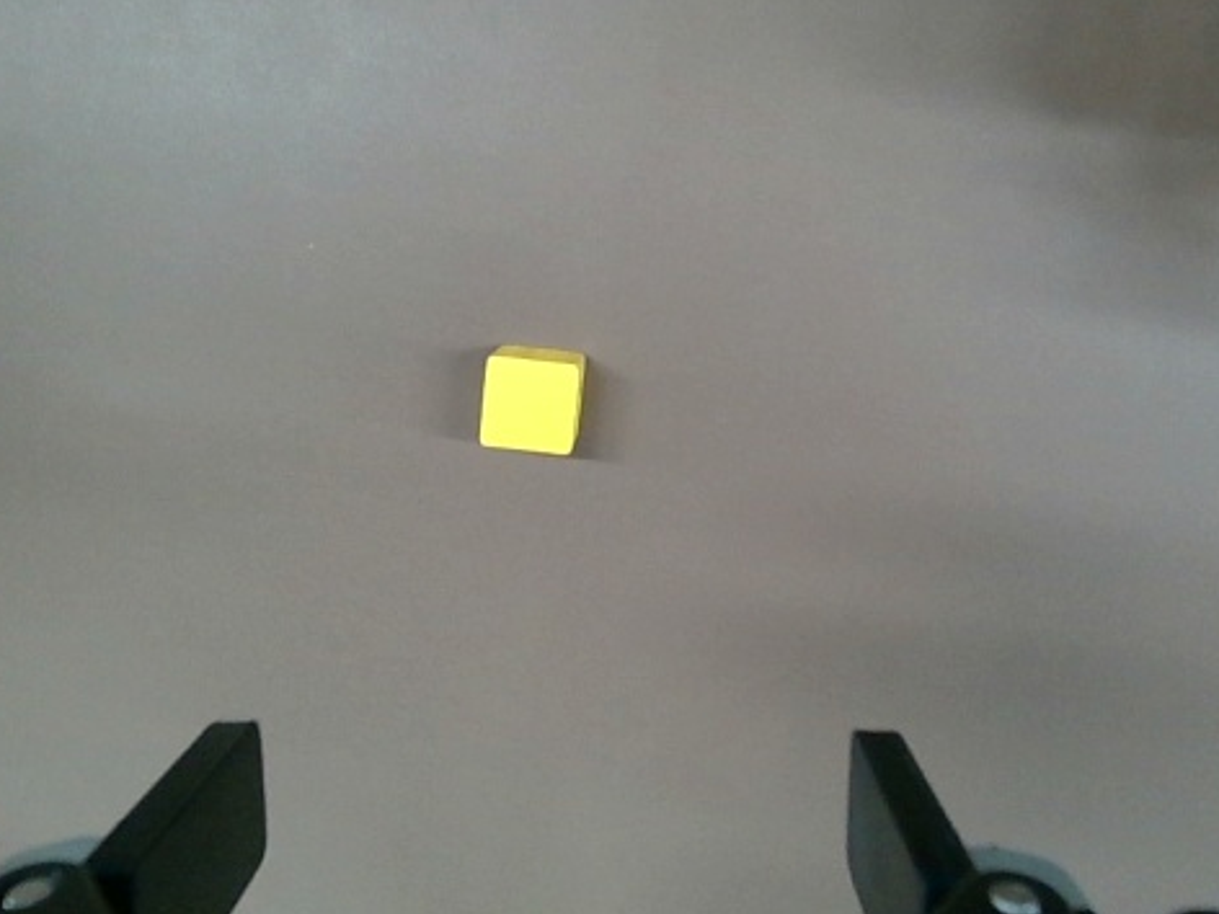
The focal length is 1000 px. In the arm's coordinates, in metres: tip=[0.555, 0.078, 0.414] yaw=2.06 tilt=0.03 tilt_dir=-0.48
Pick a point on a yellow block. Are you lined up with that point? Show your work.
Yellow block: at (535, 385)
Spot straight below the gripper: (626, 397)
Gap right in the picture ≈ -0.046 m
Gap up in the picture ≈ 0.013 m
Picture right, in the arm's axes = (cos(yaw), sin(yaw)) = (cos(2.06), sin(2.06)) = (-0.470, 0.883)
Picture up, in the arm's axes = (-sin(yaw), cos(yaw)) = (-0.883, -0.470)
Move = gap right × picture right + gap up × picture up = -0.046 × (-0.470, 0.883) + 0.013 × (-0.883, -0.470) = (0.010, -0.047) m
Target = tip + move = (0.555, 0.078) + (0.010, -0.047) = (0.565, 0.031) m
Length of the move = √(0.010² + (-0.047)²) = 0.048 m
Lined up (within 0.02 m)? 0.048 ≥ 0.02, so no
